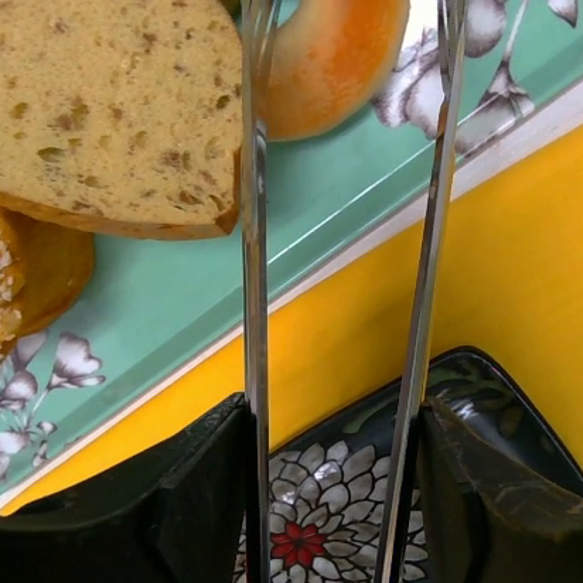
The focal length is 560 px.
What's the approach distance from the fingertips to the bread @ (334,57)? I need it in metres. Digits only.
0.115
